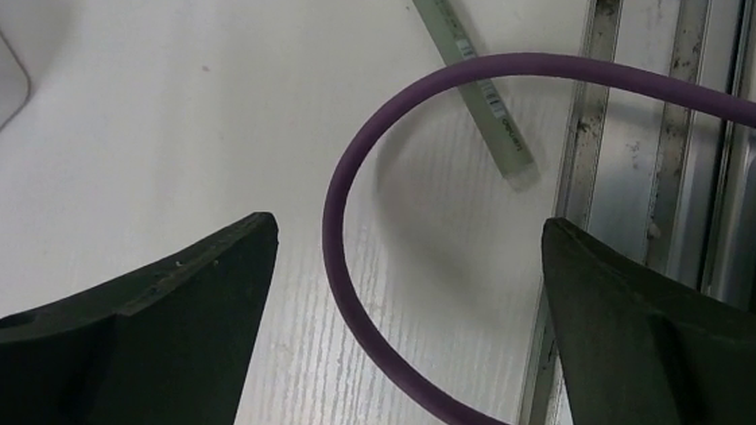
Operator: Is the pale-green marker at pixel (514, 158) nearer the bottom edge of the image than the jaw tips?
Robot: No.
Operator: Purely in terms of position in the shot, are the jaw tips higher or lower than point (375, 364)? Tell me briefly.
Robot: The jaw tips are higher in the shot.
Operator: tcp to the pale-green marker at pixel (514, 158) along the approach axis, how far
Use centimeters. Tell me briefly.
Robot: 3.0 cm forward.
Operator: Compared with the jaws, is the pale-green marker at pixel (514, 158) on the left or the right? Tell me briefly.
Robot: It's right for the pale-green marker at pixel (514, 158).
